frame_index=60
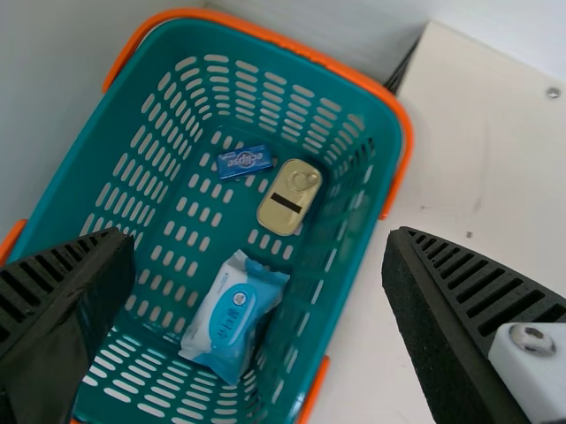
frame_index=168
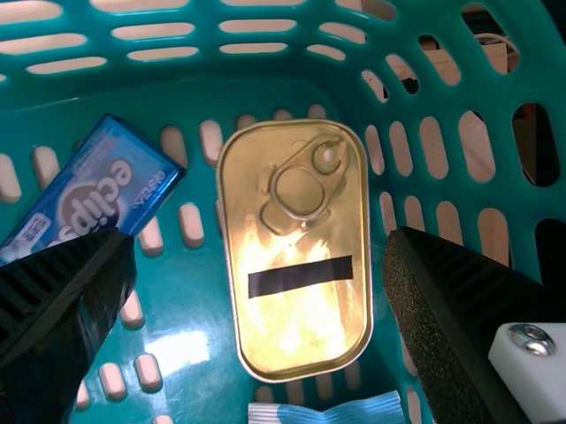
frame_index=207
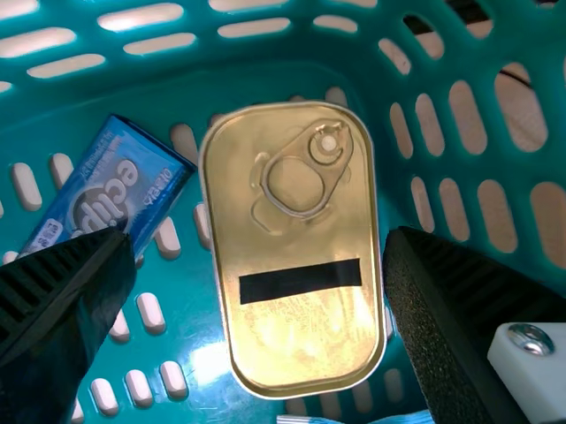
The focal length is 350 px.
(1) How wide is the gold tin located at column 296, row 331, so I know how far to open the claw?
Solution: 5.7 cm
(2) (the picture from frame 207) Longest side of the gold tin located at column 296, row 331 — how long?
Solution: 10.2 cm
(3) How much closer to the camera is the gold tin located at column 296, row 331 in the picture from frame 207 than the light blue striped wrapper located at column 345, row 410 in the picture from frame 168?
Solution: 5.7 cm
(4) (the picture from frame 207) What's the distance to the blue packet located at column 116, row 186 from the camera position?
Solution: 13.5 cm
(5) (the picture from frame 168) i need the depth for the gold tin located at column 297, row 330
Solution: 13.8 cm
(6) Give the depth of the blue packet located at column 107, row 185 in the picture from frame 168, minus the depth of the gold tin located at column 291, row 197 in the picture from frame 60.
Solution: -31.5 cm
